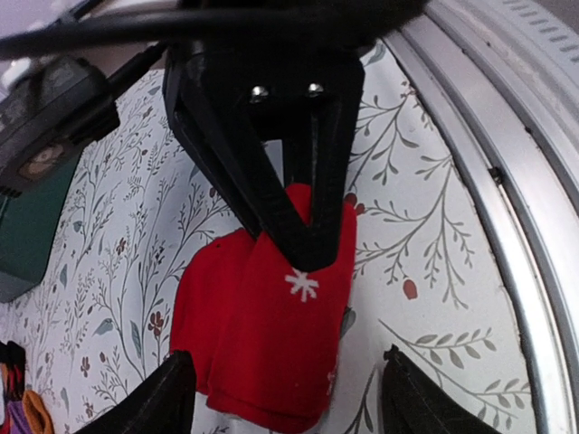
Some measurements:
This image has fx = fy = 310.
### 100 millimeters forward along the gripper axis — would that still leave it short of the metal rail near (506, 181)?
no

### In which direction and by how much should the end effector translate sideways to align with the metal rail near (506, 181), in millimeters?
right by 97 millimeters

### vertical gripper-frame offset to the metal rail near (506, 181), in millimeters?
up by 51 millimeters

